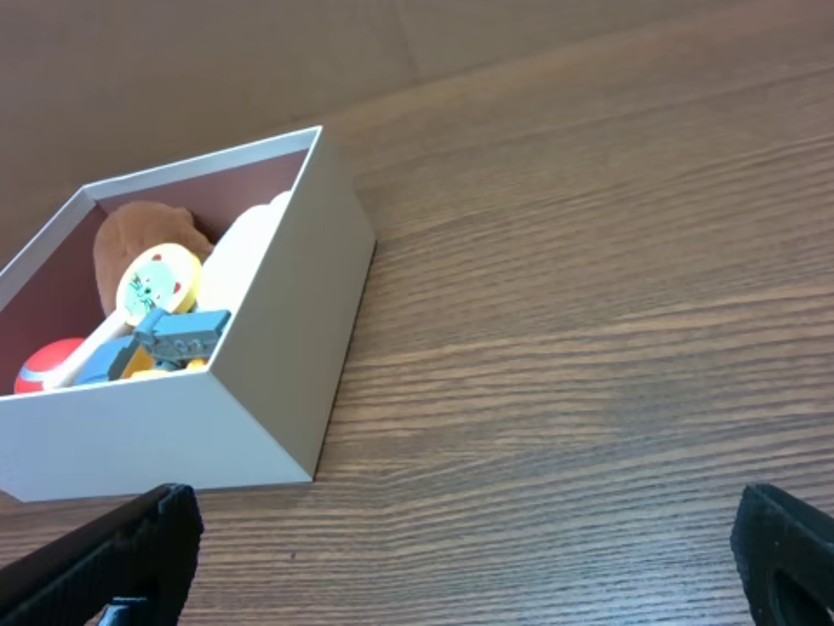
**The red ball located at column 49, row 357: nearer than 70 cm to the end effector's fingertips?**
yes

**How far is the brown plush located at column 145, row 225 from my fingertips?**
approximately 33.2 cm

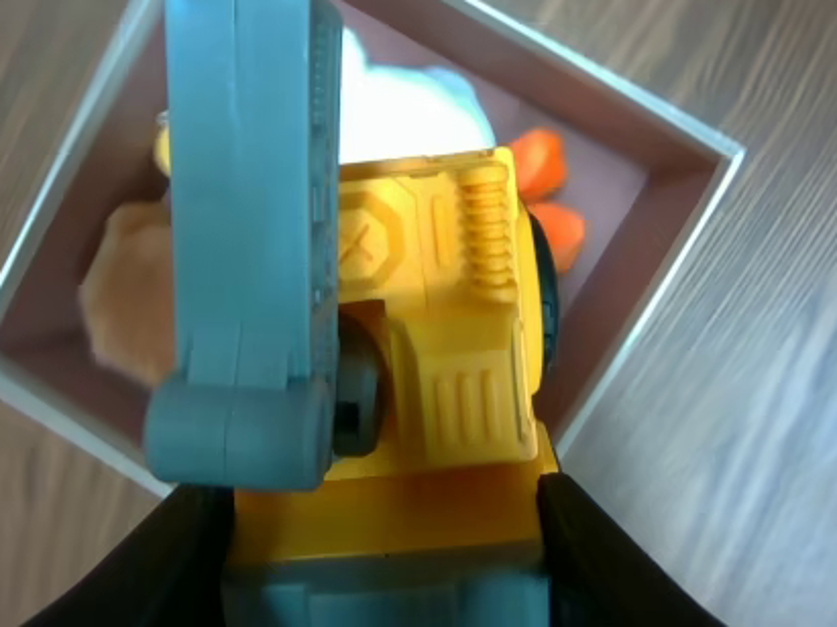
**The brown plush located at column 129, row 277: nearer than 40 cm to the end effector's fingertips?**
yes

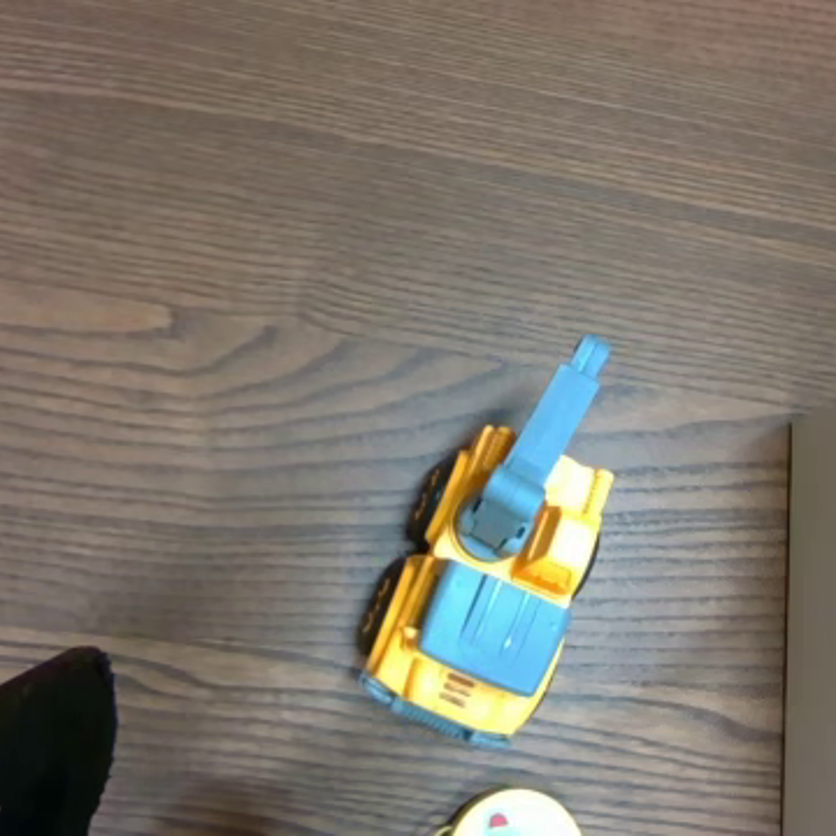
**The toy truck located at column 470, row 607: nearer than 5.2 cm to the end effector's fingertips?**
no

